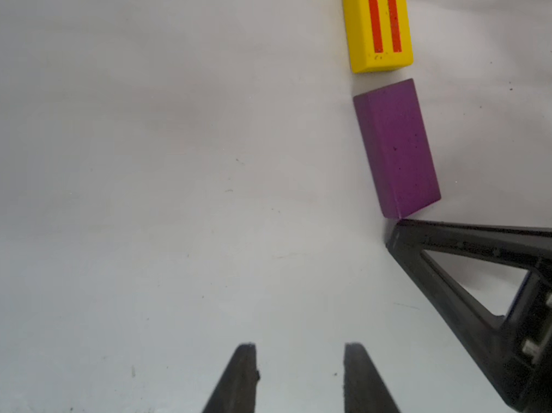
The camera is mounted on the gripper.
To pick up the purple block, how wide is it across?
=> about 31 mm
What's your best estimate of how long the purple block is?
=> about 58 mm
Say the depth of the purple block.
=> about 173 mm
